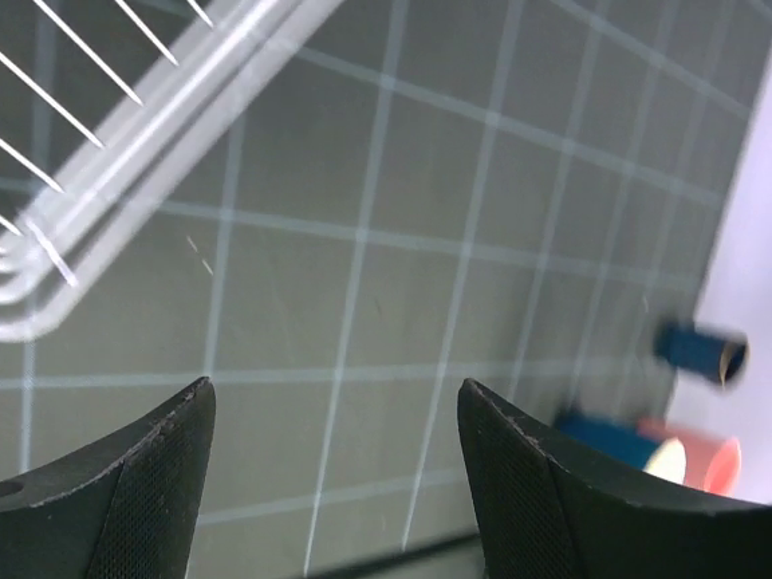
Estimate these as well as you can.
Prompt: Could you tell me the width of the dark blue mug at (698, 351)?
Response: Around 2.1 in, I'd say.

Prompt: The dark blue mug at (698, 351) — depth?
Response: 24.8 in or so.

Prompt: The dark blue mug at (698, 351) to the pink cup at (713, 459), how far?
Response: 5.0 in

